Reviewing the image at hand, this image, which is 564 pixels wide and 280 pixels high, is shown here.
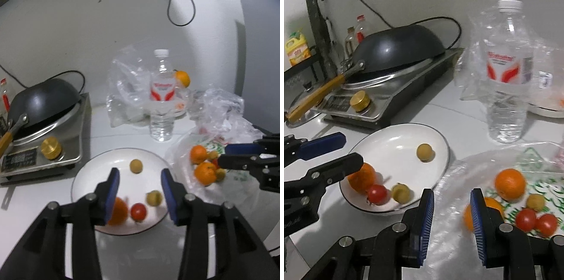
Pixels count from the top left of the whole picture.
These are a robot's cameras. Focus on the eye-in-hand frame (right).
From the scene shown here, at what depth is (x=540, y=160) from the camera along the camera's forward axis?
208 mm

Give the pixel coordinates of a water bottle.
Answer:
[508, 78]

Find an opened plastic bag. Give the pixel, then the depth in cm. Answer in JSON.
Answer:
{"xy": [556, 189], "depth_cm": 19.0}

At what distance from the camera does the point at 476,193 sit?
107 mm

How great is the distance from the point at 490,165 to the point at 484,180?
2.3 centimetres

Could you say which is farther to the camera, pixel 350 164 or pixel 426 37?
pixel 426 37

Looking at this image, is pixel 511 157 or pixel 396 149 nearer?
pixel 511 157

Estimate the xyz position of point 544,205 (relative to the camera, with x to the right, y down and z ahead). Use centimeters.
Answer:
(13.9, 7.8, 16.5)

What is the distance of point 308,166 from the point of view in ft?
1.16

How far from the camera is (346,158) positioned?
0.483ft

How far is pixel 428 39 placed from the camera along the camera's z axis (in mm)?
453

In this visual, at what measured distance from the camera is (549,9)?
0.32 m

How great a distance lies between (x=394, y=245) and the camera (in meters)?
0.07

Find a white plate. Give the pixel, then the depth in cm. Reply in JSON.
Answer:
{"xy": [392, 136], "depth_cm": 32.8}

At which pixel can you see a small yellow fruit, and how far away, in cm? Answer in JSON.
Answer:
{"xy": [535, 201], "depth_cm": 17.0}

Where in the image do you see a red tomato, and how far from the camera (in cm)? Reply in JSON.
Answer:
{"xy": [378, 194], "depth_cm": 22.4}

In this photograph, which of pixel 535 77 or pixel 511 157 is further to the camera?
pixel 535 77

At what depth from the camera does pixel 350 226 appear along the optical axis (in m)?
0.22

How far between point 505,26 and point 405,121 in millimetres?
279

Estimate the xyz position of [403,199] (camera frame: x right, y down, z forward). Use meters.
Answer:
(-0.028, 0.075, 0.218)

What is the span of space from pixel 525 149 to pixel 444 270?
0.18 m

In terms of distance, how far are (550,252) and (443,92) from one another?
460 mm
